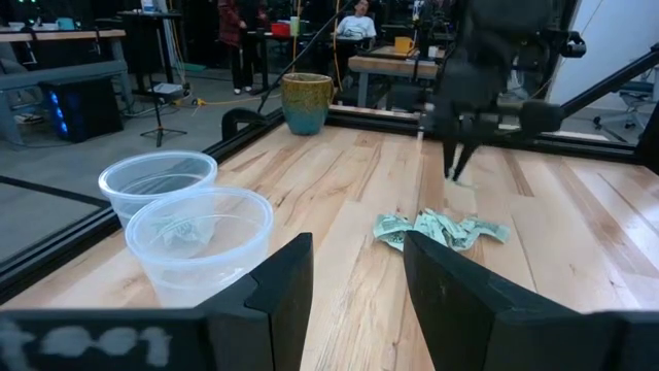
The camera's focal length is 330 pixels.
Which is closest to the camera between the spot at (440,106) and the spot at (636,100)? the spot at (440,106)
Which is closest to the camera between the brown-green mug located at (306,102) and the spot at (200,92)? the brown-green mug located at (306,102)
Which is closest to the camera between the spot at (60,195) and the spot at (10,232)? the spot at (10,232)
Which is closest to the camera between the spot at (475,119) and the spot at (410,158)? the spot at (475,119)
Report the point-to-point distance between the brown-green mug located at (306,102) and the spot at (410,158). Straight line: 9.2 inches.
